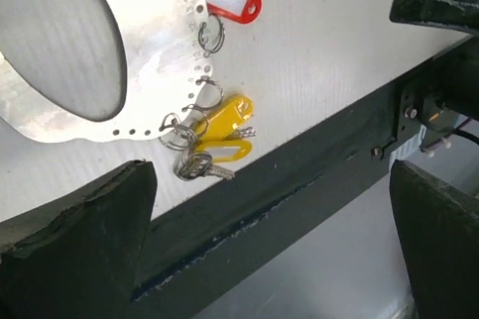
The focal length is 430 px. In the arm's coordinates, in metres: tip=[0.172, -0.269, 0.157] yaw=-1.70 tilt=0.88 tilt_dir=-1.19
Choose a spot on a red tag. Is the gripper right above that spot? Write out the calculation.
Red tag: at (235, 2)
Spot straight below the gripper: (102, 73)
Error right in the picture ≈ 0.083 m
Error up in the picture ≈ 0.024 m
Picture right, in the arm's axes = (cos(yaw), sin(yaw)) = (cos(-1.70), sin(-1.70)) = (-0.129, -0.992)
Picture up, in the arm's axes = (-sin(yaw), cos(yaw)) = (0.992, -0.129)
Move = error right · picture right + error up · picture up = 0.083 · (-0.129, -0.992) + 0.024 · (0.992, -0.129) = (0.013, -0.085) m
Target = tip + move = (0.172, -0.269) + (0.013, -0.085) = (0.185, -0.354) m
Length of the move = √(0.013² + (-0.085)²) = 0.086 m
Lined up (within 0.02 m)? 0.086 ≥ 0.02, so no
